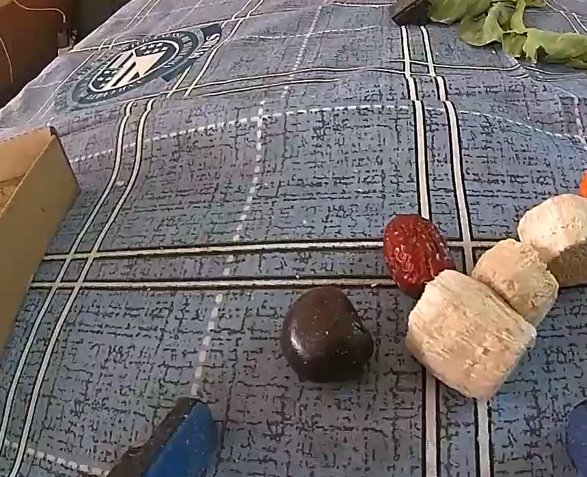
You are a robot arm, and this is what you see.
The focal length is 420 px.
**Camera distance of the dark round fruit at (328, 335)? Tell me briefly.**
Approximately 11.0 centimeters.

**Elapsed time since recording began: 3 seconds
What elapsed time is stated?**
3 seconds

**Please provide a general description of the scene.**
The photo shows a surface covered with a blue patterned cloth bearing pale and dark lines. A dark, glossy rounded object, a wrinkled red item resembling a dried date and several pale, chunky pieces lie on it. Green leaves are visible at the top right, and part of a cardboard box appears at the left.

**Checking: how far is the spot at (297, 42) from my camera right now? Answer in a sentence.**
I'd estimate 28.7 centimeters.

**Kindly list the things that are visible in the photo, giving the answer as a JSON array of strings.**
["blue patterned cloth", "dark glossy rounded object", "wrinkled red date-like item", "pale chunky pieces", "green leaves", "cardboard box", "blue and black object at the bottom edge", "blue object at the right edge", "orange object at the right edge"]

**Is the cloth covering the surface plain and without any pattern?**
No, it is patterned.

